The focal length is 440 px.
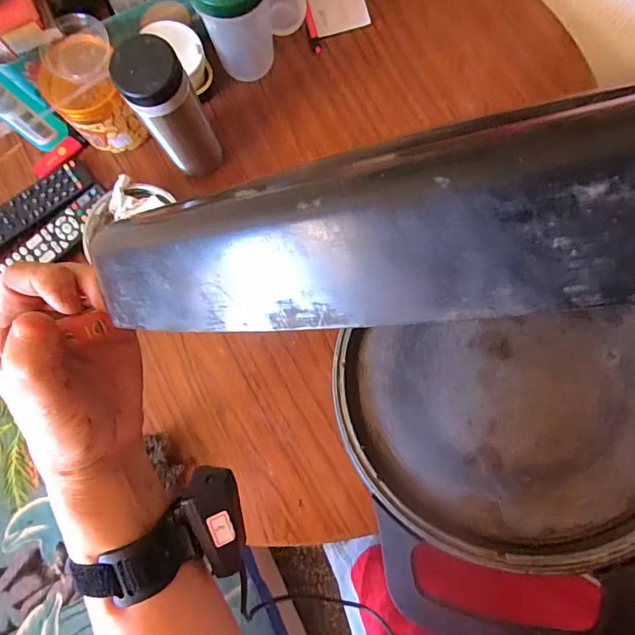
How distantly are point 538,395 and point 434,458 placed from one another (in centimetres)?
12.0

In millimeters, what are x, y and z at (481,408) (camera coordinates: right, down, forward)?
(166, 92, 441)

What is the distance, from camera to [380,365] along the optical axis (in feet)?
1.613

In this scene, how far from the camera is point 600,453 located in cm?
39.9

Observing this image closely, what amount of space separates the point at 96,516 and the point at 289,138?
49.0 centimetres

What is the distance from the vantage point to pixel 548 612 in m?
0.522

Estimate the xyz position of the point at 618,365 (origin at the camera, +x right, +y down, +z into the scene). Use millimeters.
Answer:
(278, 44, 404)

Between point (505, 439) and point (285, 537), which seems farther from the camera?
point (285, 537)

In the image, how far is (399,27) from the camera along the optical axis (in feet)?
1.943

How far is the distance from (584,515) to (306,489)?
285 millimetres

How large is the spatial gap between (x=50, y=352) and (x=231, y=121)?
479 millimetres

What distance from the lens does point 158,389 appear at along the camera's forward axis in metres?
0.537

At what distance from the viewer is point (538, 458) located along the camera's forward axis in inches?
16.34

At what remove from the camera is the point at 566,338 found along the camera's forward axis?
0.426 metres

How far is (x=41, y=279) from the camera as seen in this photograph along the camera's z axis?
0.210 m

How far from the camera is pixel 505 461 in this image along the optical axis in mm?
422

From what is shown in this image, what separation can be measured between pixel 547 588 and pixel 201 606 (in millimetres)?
455

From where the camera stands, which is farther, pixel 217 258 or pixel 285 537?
pixel 285 537

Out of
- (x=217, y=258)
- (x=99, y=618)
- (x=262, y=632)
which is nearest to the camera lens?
(x=217, y=258)

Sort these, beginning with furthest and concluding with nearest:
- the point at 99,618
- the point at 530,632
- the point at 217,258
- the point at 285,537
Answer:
the point at 285,537
the point at 530,632
the point at 99,618
the point at 217,258

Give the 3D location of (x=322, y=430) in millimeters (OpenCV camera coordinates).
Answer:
(6, 137, 529)

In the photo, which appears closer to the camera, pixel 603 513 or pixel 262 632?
pixel 603 513

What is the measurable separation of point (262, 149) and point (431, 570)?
596 mm
